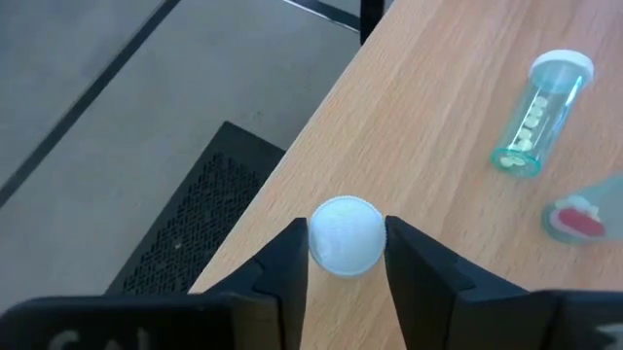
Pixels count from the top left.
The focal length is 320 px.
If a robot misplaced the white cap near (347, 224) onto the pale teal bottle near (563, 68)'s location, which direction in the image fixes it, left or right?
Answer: left
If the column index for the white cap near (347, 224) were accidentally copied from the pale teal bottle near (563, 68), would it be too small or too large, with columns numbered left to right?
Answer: too large
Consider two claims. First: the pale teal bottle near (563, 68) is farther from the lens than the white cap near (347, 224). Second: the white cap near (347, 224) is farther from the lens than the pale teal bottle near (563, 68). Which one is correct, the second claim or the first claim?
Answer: the first claim
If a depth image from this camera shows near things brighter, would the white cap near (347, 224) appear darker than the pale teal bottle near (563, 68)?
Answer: no
